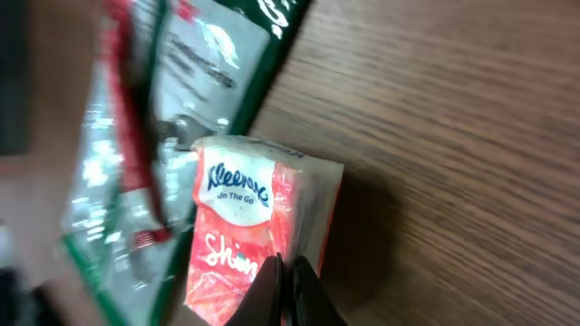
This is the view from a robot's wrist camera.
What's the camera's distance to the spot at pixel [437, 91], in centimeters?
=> Approximately 9.3 centimeters.
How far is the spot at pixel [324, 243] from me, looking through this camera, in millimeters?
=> Approximately 104 millimeters.
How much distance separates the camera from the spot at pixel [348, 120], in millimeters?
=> Approximately 111 millimeters.
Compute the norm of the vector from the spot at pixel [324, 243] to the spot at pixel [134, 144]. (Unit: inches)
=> Approximately 4.8 inches.
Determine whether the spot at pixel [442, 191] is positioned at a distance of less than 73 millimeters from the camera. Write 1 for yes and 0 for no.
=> 0
